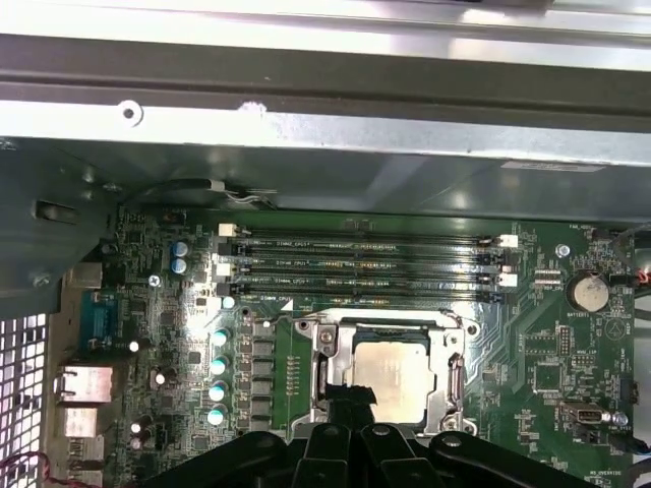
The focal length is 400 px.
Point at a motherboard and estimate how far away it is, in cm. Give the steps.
Pixel: (484, 329)
Opposite edges: (80, 347), (632, 348)
Apparent span = √((632 - 80)² + (348 - 347)²) = 552 px
Actual span ≈ 30.7 cm
Depth = focal length · actual span / apparent span = 400 · 30.7 / 552 = 22.2 cm
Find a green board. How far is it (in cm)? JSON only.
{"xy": [543, 353], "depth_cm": 22.9}
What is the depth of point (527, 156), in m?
0.08
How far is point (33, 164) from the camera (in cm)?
12.5
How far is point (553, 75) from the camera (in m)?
0.08
